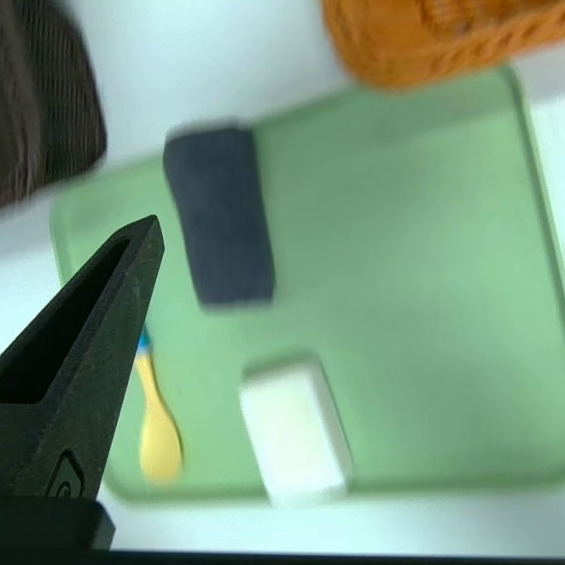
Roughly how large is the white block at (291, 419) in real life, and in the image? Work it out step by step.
True span ≈ 9.2 cm
Endpoints: (276, 368), (317, 502)
Span in the image = √((317 - 276)² + (502 - 368)²) = 140 px
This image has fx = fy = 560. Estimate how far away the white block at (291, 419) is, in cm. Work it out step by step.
Distance = focal length × true span / span in the image = 560 × 9.2 / 140 = 36.8 cm
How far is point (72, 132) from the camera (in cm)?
40.8
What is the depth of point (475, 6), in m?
0.332
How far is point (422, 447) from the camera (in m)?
0.364
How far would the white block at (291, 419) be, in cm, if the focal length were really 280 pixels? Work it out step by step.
Distance = focal length × true span / span in the image = 280 × 9.2 / 140 = 18.4 cm
